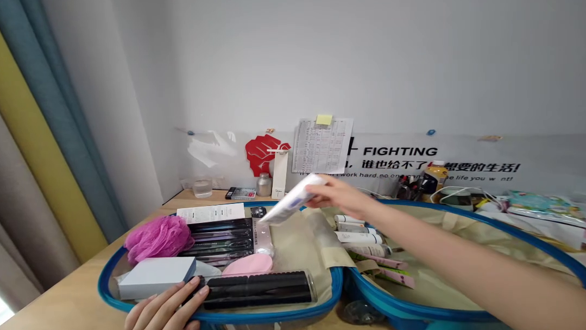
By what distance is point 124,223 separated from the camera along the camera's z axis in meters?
0.630

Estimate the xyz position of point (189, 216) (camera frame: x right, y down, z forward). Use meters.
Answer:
(-0.259, 0.173, 0.401)

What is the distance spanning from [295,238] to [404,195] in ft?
1.912

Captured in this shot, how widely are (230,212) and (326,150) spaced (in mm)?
501

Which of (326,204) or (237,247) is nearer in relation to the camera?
(326,204)

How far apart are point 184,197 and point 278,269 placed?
1.990 ft

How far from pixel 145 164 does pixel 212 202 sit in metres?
0.320

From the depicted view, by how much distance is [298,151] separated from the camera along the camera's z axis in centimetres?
74.5

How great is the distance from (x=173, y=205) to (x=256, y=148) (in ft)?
1.513

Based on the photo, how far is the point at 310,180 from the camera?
0.327m

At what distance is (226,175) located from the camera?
2.634 feet

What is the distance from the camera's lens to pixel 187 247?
0.375m

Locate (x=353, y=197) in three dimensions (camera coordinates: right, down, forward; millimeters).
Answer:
(88, 64, 283)

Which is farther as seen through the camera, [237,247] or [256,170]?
[256,170]

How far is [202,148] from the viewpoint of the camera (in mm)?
750

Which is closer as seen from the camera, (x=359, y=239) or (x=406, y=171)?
(x=359, y=239)

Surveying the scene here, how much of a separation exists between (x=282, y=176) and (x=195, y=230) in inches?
16.02

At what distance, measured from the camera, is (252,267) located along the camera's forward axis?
0.328 m

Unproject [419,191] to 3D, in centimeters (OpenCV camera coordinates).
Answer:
(50.5, 14.1, 81.6)

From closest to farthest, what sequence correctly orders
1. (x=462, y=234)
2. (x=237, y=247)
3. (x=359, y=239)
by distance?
(x=237, y=247), (x=359, y=239), (x=462, y=234)

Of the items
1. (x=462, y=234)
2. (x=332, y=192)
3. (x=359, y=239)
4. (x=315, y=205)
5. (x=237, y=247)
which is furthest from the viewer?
(x=462, y=234)

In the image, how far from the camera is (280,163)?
2.404ft

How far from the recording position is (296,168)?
784mm
